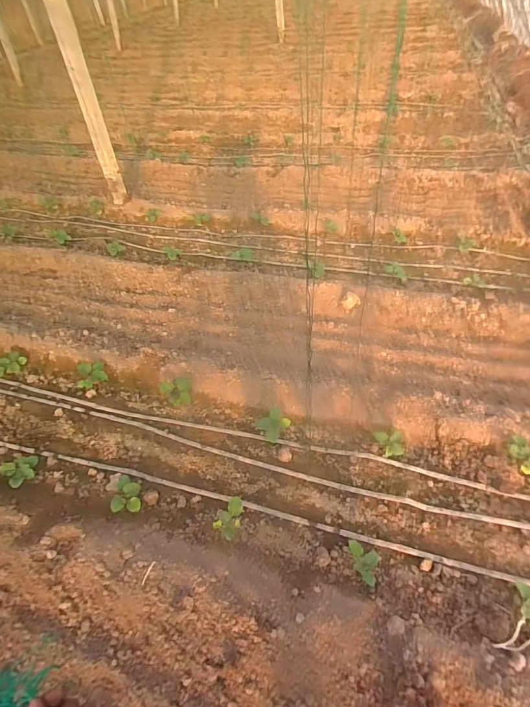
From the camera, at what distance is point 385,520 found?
1.626 meters

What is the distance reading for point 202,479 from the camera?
1.836 m

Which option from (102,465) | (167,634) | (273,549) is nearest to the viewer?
(167,634)

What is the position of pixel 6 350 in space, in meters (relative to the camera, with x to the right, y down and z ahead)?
(-1.536, -0.017, 2.353)

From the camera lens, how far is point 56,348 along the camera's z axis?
2.290m

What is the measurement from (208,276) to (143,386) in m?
0.951

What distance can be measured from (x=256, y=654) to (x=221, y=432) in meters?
0.925

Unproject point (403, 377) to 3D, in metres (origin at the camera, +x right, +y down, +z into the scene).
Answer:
(0.751, 0.128, 2.136)

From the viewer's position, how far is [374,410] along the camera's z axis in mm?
1942

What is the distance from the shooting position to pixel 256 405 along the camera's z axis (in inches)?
80.43

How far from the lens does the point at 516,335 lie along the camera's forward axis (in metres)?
2.271

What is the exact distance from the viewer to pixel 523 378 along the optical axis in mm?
2073

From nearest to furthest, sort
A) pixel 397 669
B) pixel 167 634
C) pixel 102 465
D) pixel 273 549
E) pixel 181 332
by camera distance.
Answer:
pixel 397 669 → pixel 167 634 → pixel 273 549 → pixel 102 465 → pixel 181 332

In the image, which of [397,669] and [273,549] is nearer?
[397,669]

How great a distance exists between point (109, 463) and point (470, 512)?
166.3 cm

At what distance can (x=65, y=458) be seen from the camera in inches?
78.78

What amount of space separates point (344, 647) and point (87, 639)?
3.030 ft

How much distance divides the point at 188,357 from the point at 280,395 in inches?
23.67

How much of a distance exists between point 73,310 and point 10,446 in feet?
3.218

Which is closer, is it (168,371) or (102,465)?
(102,465)

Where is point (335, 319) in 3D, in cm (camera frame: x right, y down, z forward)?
(44.1, -21.7, 247.1)

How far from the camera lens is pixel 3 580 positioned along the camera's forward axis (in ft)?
5.640

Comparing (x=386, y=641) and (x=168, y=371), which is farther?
(x=168, y=371)
